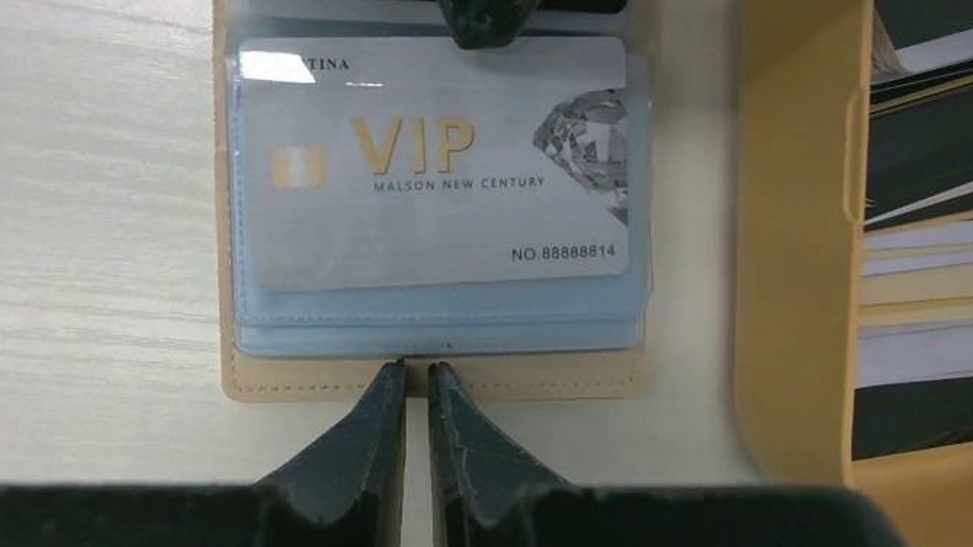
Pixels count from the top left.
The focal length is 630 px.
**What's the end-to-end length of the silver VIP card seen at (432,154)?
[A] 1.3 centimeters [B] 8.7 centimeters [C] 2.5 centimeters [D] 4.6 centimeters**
B

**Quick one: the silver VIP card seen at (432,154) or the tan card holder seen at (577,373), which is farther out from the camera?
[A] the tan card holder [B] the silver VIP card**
A

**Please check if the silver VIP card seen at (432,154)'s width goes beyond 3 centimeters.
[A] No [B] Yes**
B

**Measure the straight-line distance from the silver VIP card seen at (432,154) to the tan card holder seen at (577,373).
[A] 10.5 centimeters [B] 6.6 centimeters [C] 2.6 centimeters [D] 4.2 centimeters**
B

